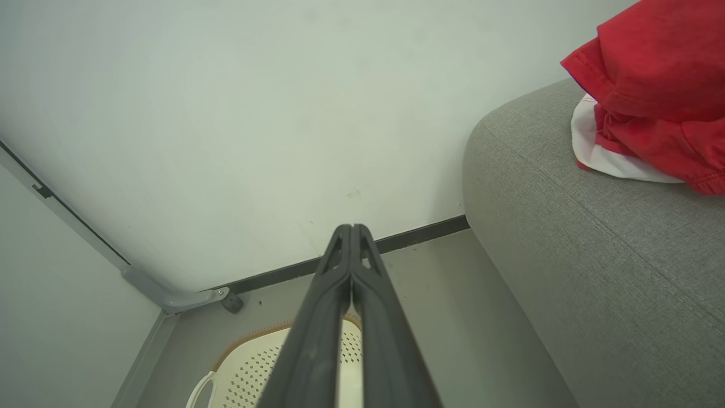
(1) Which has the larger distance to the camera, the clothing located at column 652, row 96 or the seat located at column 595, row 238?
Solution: seat
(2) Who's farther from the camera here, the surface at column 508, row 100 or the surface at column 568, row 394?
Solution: surface at column 508, row 100
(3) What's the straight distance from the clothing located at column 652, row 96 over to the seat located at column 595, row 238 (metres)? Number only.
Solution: 0.13
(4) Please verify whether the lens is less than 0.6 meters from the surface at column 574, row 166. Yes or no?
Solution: Yes.
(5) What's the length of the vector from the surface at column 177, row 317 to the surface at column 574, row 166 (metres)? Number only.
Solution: 1.04
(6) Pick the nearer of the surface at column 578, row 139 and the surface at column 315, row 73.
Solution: surface at column 578, row 139
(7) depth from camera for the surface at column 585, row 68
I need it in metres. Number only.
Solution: 0.24
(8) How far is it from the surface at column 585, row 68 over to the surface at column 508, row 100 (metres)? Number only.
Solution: 0.33
